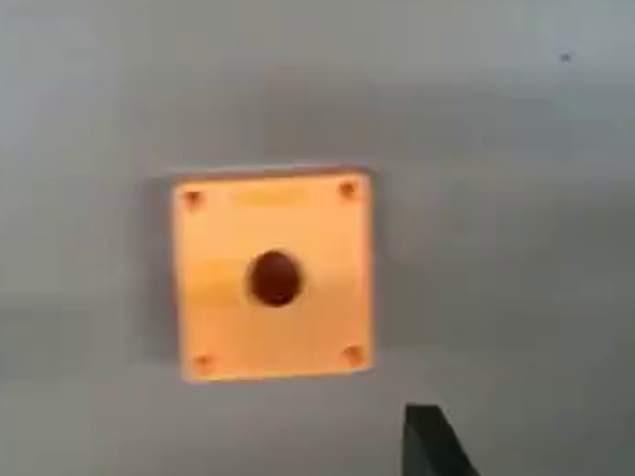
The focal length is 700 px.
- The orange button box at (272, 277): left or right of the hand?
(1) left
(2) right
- 2
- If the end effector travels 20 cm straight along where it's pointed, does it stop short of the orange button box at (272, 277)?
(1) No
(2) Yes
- 1
